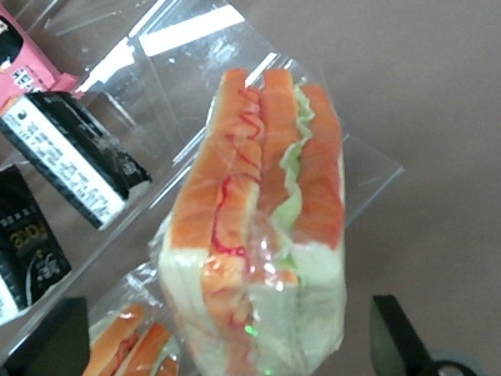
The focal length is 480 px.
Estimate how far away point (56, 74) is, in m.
0.319
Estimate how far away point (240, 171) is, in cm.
14.8
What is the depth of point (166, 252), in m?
0.125
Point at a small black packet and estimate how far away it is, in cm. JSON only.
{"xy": [49, 125], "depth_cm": 23.3}
